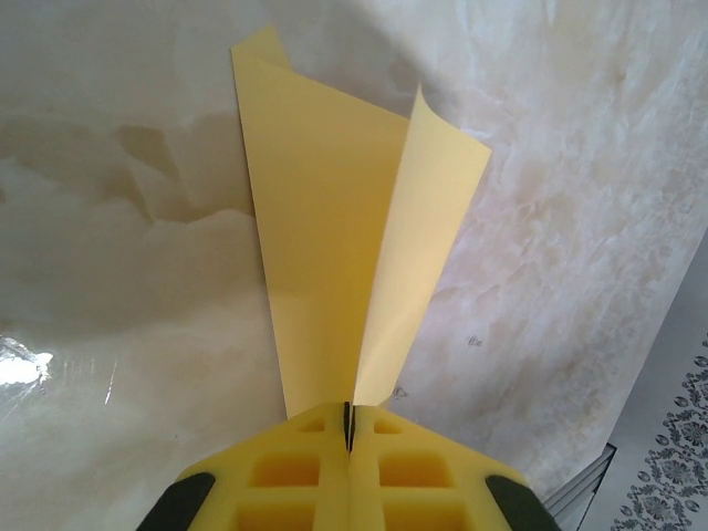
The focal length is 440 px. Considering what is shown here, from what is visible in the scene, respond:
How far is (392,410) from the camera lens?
0.628 feet

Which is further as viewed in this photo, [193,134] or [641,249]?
[641,249]

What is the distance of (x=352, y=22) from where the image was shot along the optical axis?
0.368 ft

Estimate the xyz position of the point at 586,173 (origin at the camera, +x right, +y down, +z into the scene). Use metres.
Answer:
(0.131, -0.052, 0.235)

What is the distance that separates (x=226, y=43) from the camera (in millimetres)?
94

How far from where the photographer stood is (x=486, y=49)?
14.8 centimetres

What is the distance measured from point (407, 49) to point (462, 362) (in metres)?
0.151

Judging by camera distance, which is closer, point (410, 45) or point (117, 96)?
point (117, 96)

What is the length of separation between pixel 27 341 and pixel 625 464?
0.736 metres

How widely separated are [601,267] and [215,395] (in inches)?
11.16

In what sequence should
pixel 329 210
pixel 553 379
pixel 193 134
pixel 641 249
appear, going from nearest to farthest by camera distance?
1. pixel 193 134
2. pixel 329 210
3. pixel 553 379
4. pixel 641 249

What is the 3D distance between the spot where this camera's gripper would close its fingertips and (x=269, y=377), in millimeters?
51

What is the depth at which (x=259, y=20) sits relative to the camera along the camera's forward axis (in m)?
0.097

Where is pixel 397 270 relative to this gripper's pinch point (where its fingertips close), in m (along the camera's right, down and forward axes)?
(0.014, -0.034, 0.036)

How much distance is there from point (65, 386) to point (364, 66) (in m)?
0.110

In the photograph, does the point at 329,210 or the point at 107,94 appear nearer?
the point at 107,94

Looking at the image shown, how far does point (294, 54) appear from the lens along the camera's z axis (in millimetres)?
105

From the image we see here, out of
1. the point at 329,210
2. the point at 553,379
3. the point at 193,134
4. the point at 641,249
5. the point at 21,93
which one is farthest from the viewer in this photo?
the point at 641,249

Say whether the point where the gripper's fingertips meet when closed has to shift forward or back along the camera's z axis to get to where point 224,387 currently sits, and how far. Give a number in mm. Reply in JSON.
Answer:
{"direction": "forward", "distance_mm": 34}

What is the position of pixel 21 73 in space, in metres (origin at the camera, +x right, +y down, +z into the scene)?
(-0.057, -0.034, 0.075)

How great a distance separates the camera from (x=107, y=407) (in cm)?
10.7

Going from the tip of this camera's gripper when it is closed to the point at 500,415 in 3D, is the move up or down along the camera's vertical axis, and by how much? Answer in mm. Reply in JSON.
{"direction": "down", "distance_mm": 60}

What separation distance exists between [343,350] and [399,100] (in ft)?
0.254

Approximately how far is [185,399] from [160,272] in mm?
39

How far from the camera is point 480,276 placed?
0.656ft

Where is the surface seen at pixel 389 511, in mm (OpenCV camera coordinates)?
(6, 32, 58)

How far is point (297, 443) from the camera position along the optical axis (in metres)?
0.073
